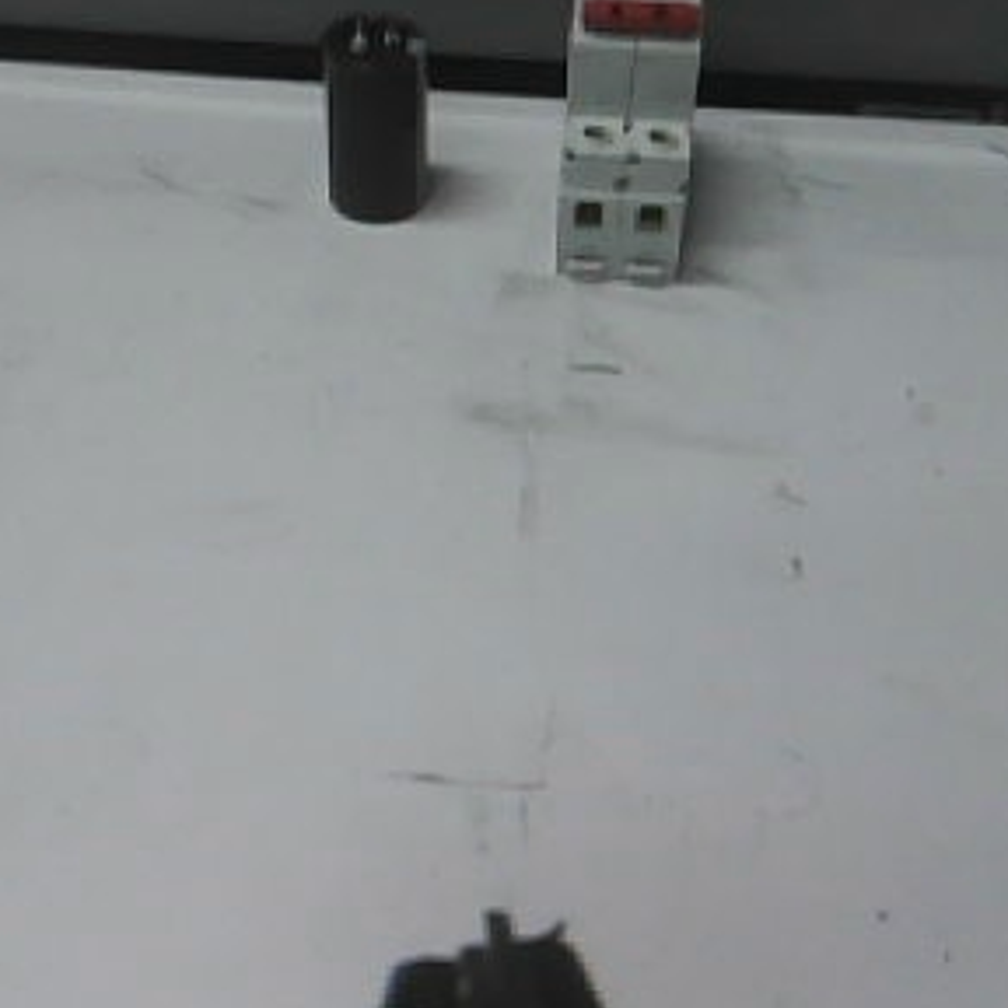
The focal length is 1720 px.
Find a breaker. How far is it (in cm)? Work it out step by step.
Position in the image: (638, 8)
Opposite edges: (567, 115), (689, 124)
Size in the image = √((689 − 567)² + (124 − 115)²) = 122 px
True size ≈ 3.4 cm
Distance = focal length × true size / size in the image = 1720 × 3.4 / 122 = 47.9 cm
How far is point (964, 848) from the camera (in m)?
0.370
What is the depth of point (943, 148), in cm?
55.3
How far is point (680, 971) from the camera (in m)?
0.349
